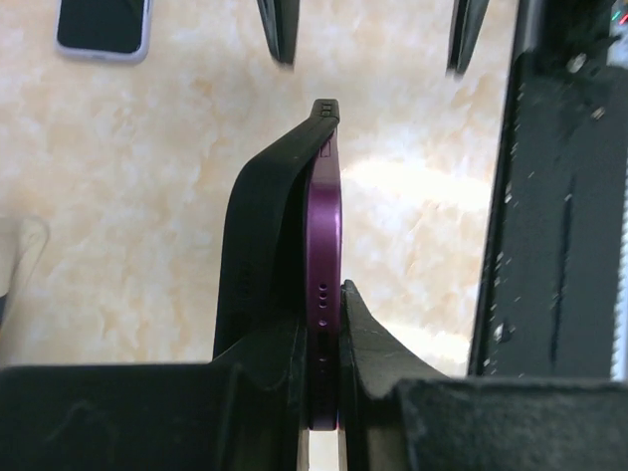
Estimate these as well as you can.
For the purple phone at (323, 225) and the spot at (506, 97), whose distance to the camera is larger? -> The spot at (506, 97)
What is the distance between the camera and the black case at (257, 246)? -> 9.3 centimetres
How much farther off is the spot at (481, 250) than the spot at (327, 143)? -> 25.3 centimetres
